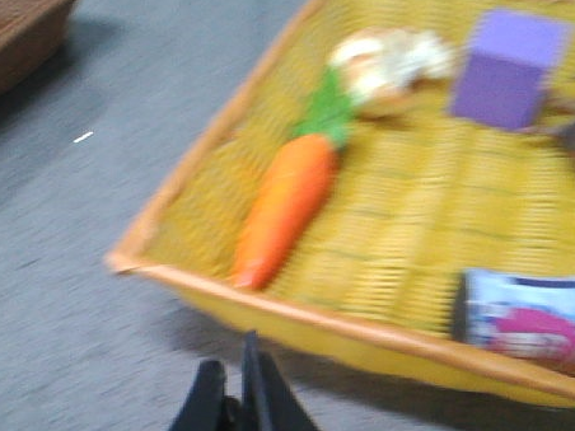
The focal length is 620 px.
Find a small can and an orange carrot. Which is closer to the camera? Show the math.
Small can: pixel (569, 324), depth ≈ 28.8 cm
Orange carrot: pixel (300, 176), depth ≈ 40.1 cm
Compare the depths: 28.8 < 40.1
Closer: small can
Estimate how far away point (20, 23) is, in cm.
53.3
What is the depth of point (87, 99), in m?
0.57
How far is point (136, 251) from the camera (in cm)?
31.3
